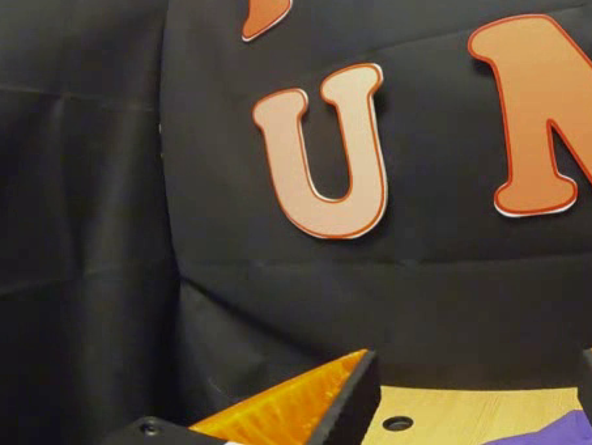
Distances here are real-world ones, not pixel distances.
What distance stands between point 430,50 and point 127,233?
908 millimetres

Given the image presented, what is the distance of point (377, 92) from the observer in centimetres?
69.4

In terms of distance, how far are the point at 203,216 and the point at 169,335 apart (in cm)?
39.1

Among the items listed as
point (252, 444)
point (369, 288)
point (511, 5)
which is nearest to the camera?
point (252, 444)

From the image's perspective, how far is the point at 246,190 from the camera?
1.00 meters

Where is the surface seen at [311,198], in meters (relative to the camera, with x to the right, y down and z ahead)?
(0.032, -0.055, 0.859)

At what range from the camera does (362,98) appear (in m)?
0.71

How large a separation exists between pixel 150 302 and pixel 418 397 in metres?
0.74

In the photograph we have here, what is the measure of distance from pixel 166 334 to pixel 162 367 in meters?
0.11

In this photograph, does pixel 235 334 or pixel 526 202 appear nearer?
pixel 526 202

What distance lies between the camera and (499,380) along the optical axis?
0.70 meters

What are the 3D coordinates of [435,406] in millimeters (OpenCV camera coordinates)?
(242, 435, 755)

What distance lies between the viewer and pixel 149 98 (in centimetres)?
117.1

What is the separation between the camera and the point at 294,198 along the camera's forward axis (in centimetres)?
89.5

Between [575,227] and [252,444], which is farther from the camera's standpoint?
[575,227]

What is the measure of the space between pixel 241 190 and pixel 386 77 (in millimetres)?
484

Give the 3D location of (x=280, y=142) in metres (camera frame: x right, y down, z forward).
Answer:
(-0.039, -0.191, 0.897)

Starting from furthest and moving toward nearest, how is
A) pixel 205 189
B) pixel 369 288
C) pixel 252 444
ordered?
pixel 205 189, pixel 369 288, pixel 252 444

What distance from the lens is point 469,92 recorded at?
1.872ft

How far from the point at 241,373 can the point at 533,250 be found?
872 mm

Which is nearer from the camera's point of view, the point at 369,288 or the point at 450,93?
the point at 450,93

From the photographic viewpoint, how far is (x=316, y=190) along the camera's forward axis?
848mm

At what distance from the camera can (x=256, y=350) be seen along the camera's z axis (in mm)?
1126
